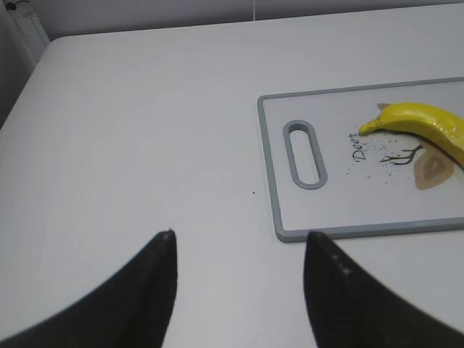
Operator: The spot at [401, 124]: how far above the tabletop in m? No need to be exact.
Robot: Measured up from the tabletop, the spot at [401, 124] is at 0.02 metres.
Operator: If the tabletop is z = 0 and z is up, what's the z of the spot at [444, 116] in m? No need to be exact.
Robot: The spot at [444, 116] is 0.03 metres above the tabletop.
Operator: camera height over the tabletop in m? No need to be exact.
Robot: The camera is 0.34 metres above the tabletop.
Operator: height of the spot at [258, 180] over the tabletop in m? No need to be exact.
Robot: The spot at [258, 180] is 0.00 metres above the tabletop.
